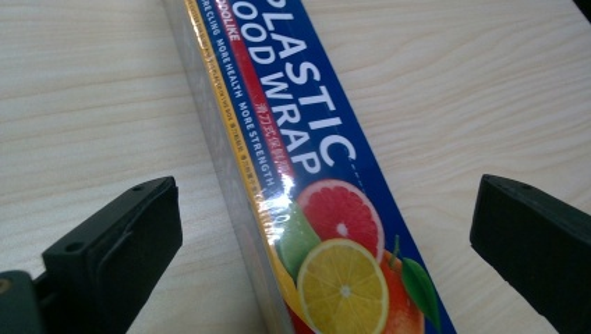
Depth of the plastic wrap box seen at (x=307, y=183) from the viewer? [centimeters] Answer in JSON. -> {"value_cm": 10.1}
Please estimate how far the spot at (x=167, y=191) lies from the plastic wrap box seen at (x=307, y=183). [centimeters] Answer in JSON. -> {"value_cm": 4.3}
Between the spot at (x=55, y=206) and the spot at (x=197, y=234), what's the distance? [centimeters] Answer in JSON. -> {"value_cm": 6.0}
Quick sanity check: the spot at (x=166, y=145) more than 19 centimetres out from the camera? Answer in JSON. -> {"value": false}
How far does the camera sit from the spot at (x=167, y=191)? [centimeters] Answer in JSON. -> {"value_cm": 8.3}
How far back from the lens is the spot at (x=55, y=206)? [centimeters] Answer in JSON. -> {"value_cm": 12.7}
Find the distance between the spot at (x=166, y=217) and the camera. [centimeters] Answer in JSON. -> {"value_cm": 8.2}
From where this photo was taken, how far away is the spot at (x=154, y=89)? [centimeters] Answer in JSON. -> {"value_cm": 15.8}
